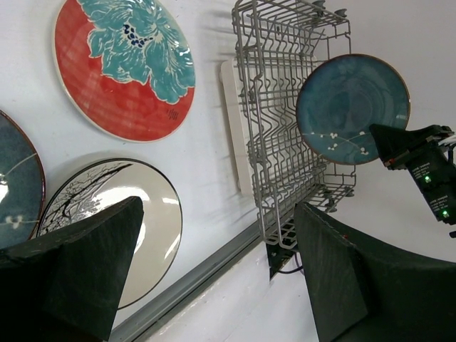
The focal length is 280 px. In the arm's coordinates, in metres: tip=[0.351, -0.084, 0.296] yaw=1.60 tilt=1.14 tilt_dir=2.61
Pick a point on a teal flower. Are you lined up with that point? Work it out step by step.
Teal flower: at (140, 43)
Where the gripper would land if lowered vertically: (48, 185)
Offset right in the picture ≈ 0.114 m
Offset up in the picture ≈ 0.208 m
Picture right, in the arm's axes = (cos(yaw), sin(yaw)) = (cos(1.60), sin(1.60)) = (-0.029, 1.000)
Picture up, in the arm's axes = (-sin(yaw), cos(yaw)) = (-1.000, -0.029)
Move = offset right × picture right + offset up × picture up = 0.114 × (-0.029, 1.000) + 0.208 × (-1.000, -0.029) = (-0.211, 0.108) m
Target = tip + move = (0.351, -0.084) + (-0.211, 0.108) = (0.140, 0.024) m
Length of the move = √((-0.211)² + 0.108²) = 0.237 m
Lined up (within 0.02 m)? 0.237 ≥ 0.02, so no
